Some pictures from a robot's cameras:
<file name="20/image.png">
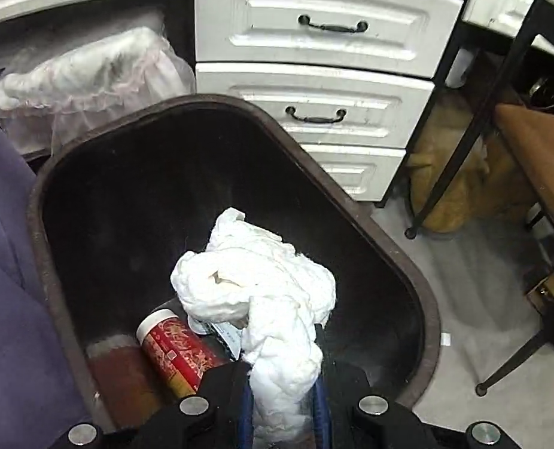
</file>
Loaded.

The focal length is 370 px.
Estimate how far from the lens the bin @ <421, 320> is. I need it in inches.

roughly 8.1 inches

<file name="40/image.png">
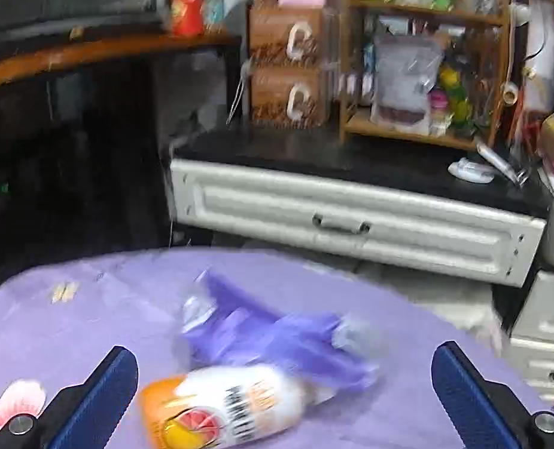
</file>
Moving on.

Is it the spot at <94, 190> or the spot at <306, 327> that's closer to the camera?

the spot at <306, 327>

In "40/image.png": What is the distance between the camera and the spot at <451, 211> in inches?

roughly 24.0 inches

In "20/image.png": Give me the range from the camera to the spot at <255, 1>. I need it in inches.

roughly 18.6 inches

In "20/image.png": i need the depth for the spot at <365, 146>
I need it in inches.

roughly 28.6 inches

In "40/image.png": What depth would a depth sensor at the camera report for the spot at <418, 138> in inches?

roughly 28.8 inches

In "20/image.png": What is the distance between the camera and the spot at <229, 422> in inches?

roughly 2.8 inches

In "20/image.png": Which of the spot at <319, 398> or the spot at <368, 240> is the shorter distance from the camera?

the spot at <319, 398>

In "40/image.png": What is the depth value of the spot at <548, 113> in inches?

roughly 29.4 inches

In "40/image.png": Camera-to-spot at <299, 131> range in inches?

roughly 34.8 inches

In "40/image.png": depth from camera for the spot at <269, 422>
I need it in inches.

roughly 8.8 inches

